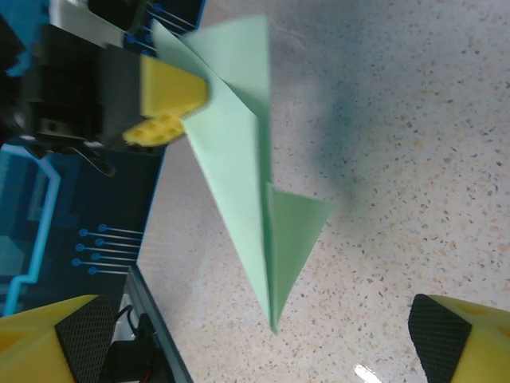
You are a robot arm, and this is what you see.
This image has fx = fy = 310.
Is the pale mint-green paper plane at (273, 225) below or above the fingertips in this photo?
above
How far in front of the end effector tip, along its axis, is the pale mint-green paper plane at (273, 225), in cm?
8.7 cm
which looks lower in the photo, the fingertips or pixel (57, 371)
pixel (57, 371)
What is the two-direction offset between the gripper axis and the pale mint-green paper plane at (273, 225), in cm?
right: 0.8 cm and down: 2.4 cm
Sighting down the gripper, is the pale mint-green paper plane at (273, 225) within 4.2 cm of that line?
yes
